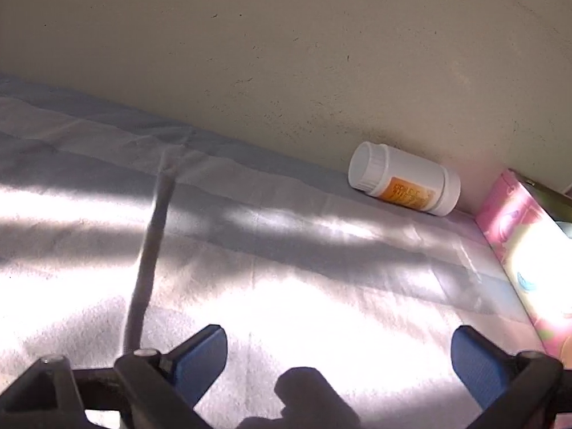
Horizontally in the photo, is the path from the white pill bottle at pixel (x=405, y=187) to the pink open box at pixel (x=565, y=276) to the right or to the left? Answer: right
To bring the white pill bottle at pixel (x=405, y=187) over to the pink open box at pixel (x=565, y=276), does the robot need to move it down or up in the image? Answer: down
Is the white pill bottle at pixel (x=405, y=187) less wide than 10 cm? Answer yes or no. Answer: Yes
